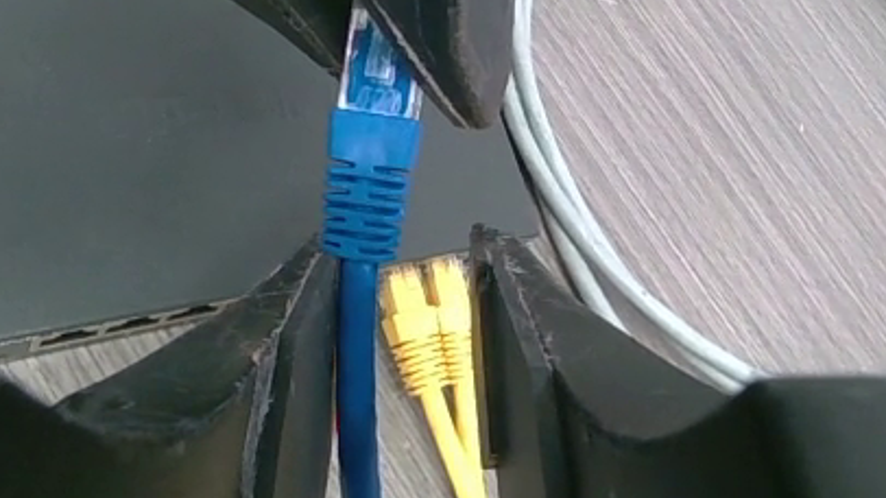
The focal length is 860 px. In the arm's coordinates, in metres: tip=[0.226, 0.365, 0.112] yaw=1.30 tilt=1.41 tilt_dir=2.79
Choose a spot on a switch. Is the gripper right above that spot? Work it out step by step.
Switch: at (116, 134)
Going straight down, the gripper lands at: (262, 383)
Offset right in the picture ≈ -0.049 m
Offset up in the picture ≈ 0.048 m
Picture right, in the arm's axes = (cos(yaw), sin(yaw)) = (cos(1.30), sin(1.30)) = (0.267, 0.964)
Picture up, in the arm's axes = (-sin(yaw), cos(yaw)) = (-0.964, 0.267)
Move = offset right × picture right + offset up × picture up = -0.049 × (0.267, 0.964) + 0.048 × (-0.964, 0.267) = (-0.059, -0.034) m
New position = tip + move = (0.226, 0.365) + (-0.059, -0.034) = (0.167, 0.331) m
Distance to move = √((-0.059)² + (-0.034)²) = 0.068 m
Lined up (within 0.02 m)? 0.068 ≥ 0.02, so no
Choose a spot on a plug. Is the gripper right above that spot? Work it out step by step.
Plug: at (378, 99)
Going straight down, the gripper lands at: (262, 383)
Offset right in the picture ≈ -0.016 m (measured in the arm's xy plane; from this camera angle, the point appears right of the landing spot)
Offset up in the picture ≈ 0.013 m
Picture right, in the arm's axes = (cos(yaw), sin(yaw)) = (cos(1.30), sin(1.30)) = (0.267, 0.964)
Picture up, in the arm's axes = (-sin(yaw), cos(yaw)) = (-0.964, 0.267)
Move = offset right × picture right + offset up × picture up = -0.016 × (0.267, 0.964) + 0.013 × (-0.964, 0.267) = (-0.017, -0.012) m
New position = tip + move = (0.226, 0.365) + (-0.017, -0.012) = (0.209, 0.353) m
Distance to move = √((-0.017)² + (-0.012)²) = 0.021 m
Lined up (within 0.02 m)? 0.021 ≥ 0.02, so no
